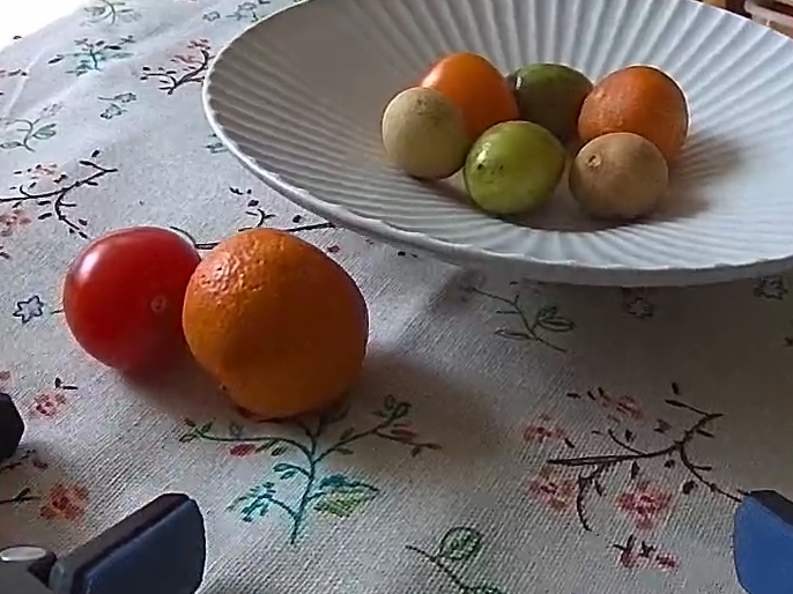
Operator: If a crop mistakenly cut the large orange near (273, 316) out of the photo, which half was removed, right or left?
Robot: left
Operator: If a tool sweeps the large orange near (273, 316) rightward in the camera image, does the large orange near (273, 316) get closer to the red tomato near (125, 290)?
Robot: no
